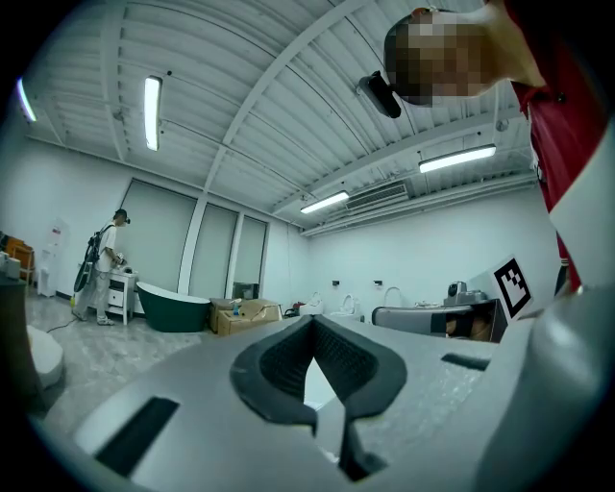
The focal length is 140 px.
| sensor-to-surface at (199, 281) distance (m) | 2.7 |
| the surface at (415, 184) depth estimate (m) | 2.6 |
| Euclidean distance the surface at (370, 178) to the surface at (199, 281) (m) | 4.1 |
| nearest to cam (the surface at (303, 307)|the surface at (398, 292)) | surface at (398, 292) |
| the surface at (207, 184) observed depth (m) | 2.5 |
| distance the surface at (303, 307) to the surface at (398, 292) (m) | 2.3 |
